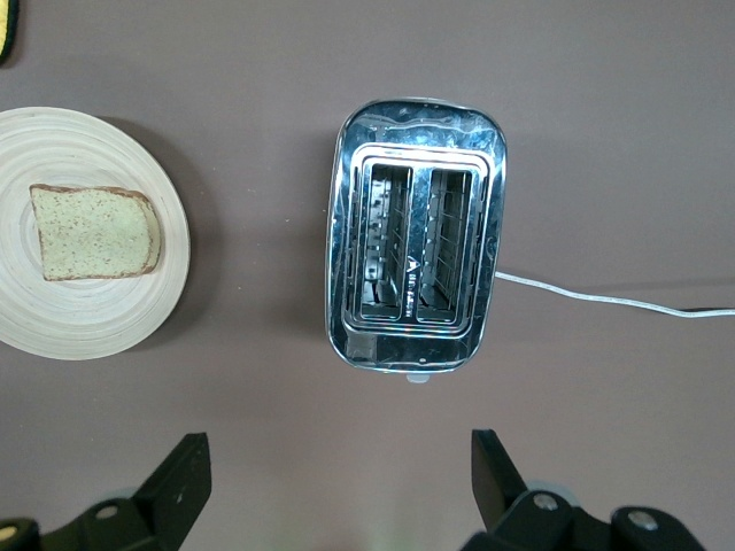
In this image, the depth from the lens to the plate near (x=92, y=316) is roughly 22.1 inches.
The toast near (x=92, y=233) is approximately 5.7 inches in width.
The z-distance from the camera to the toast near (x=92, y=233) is 20.7 inches.
